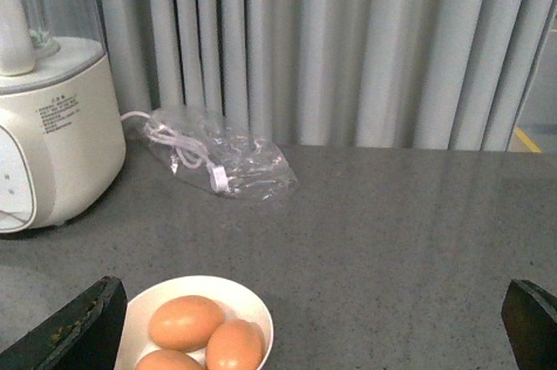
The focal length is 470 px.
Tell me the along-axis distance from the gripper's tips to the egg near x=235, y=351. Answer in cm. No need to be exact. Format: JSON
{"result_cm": 15}
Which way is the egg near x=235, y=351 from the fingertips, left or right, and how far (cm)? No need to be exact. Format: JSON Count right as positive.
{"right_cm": -3}
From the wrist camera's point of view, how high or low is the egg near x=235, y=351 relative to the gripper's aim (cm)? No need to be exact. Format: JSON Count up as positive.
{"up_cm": -20}
